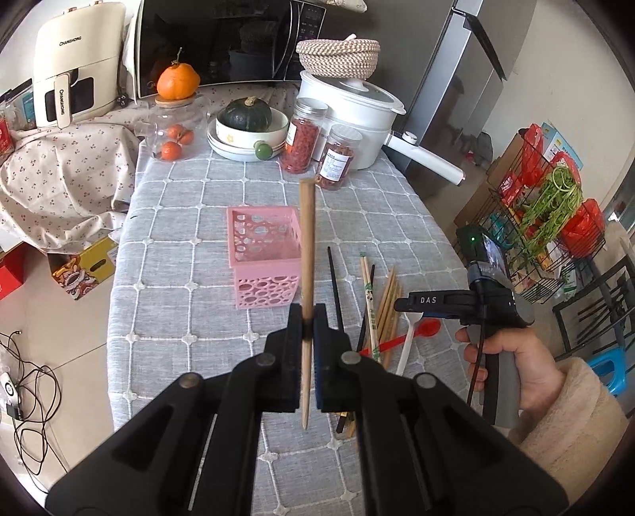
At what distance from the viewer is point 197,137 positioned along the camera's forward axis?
1.498ft

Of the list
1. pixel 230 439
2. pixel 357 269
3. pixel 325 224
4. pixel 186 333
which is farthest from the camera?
pixel 325 224

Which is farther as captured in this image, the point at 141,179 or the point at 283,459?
the point at 141,179

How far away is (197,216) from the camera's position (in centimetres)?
34.3

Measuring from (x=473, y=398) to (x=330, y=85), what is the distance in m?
0.572

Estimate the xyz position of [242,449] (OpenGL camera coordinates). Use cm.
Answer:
(-1.4, -4.5, -4.0)

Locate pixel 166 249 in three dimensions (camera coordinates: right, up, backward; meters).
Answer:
(-0.192, 0.000, -0.294)

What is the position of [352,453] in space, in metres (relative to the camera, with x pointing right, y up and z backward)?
(0.049, -0.219, -0.191)

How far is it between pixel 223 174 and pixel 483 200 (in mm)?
1109

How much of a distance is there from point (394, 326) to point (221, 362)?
223 millimetres

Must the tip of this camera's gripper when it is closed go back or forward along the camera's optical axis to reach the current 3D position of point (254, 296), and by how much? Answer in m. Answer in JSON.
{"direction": "forward", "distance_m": 0.128}

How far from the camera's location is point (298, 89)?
0.627m

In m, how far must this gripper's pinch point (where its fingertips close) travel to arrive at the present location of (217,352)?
0.163

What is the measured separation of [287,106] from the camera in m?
0.645

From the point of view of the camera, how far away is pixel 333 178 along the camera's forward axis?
43.6cm

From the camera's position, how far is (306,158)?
1.461 feet

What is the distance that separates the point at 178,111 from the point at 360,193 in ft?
1.293

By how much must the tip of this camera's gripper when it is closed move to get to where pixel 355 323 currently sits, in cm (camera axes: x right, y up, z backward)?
(6.2, -6.0, -16.9)

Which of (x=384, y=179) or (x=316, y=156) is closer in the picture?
(x=316, y=156)

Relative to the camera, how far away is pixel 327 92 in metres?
0.376

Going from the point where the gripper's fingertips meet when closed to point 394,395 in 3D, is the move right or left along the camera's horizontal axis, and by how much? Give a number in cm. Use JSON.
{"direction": "right", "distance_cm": 2.5}

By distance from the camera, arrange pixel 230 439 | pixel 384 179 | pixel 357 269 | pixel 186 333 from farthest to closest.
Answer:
pixel 384 179 > pixel 357 269 > pixel 186 333 > pixel 230 439

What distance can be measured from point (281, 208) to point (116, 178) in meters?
0.468

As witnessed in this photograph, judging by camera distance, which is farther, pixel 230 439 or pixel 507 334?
pixel 507 334

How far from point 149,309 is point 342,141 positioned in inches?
15.00

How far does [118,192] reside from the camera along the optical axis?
0.434 metres

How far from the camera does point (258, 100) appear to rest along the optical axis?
422 mm
